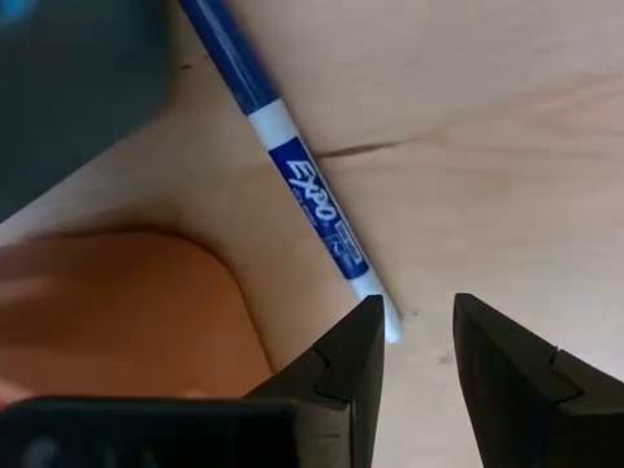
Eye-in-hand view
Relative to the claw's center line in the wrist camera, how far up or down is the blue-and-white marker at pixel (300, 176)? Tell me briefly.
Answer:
A correction of 2.9 cm up.
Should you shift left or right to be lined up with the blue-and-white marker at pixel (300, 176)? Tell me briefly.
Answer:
Confirmed: left.
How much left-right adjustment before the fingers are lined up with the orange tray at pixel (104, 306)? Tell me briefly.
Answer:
From here, 7.9 cm to the left.
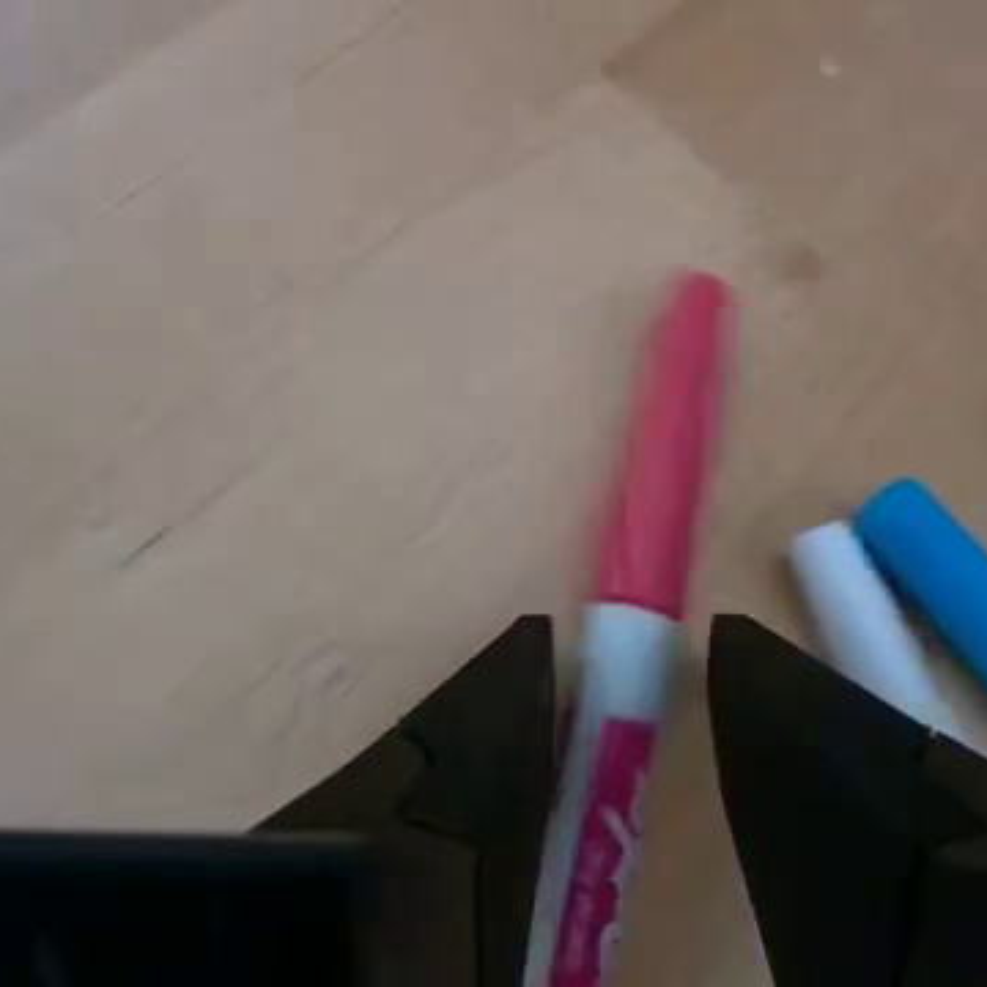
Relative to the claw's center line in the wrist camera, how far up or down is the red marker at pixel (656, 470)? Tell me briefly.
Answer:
A correction of 2.1 cm up.
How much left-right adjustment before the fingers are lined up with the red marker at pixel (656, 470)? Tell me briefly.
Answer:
From here, 0.7 cm to the right.
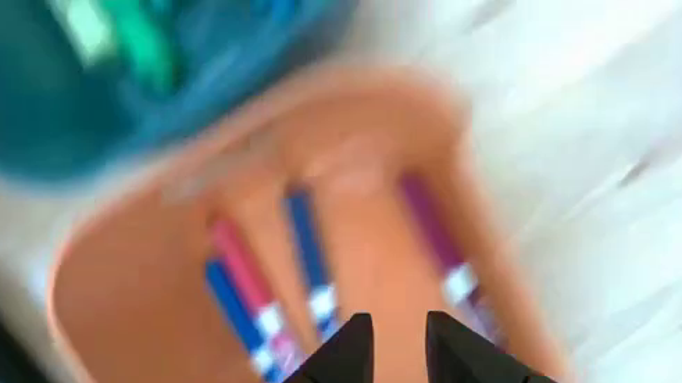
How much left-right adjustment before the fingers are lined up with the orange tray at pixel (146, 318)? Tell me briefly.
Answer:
From here, 9.2 cm to the left.
